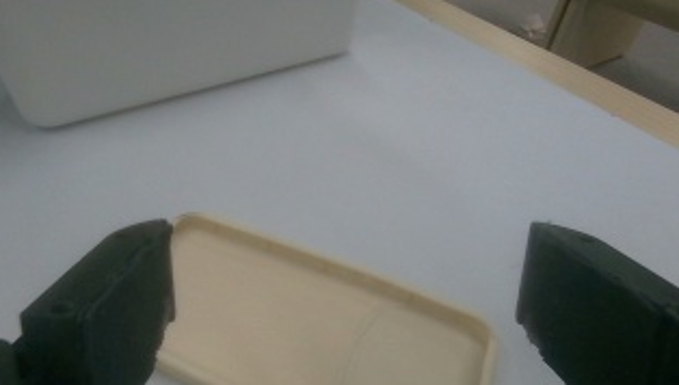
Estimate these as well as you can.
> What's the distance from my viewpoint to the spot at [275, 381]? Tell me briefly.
About 19.1 centimeters.
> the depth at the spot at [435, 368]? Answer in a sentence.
It's about 20.3 centimeters away.
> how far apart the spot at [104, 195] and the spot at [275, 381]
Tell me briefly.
roughly 15.1 centimeters
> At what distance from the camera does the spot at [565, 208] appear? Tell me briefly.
Roughly 29.1 centimeters.
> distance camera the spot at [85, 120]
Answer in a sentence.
The depth is 31.2 centimeters.
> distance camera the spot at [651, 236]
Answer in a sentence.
That's 27.9 centimeters.
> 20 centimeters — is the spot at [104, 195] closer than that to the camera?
no
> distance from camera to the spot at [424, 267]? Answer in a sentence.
The spot at [424, 267] sits about 24.6 centimeters away.
